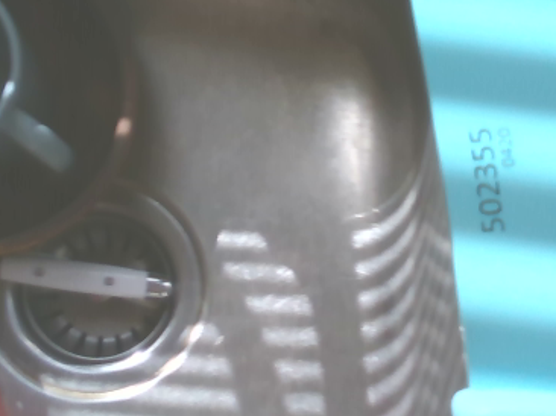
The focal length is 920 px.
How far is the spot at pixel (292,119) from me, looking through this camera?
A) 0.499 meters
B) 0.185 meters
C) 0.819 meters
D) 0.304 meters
A
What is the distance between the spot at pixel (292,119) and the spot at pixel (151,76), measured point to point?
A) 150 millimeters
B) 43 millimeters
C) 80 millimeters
C
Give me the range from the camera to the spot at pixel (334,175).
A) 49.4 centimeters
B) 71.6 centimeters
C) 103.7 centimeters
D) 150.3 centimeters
A
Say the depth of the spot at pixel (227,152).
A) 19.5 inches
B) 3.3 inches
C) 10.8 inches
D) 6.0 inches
A
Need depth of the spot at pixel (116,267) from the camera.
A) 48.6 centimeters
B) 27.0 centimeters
A
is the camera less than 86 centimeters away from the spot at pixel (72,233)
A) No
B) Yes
B
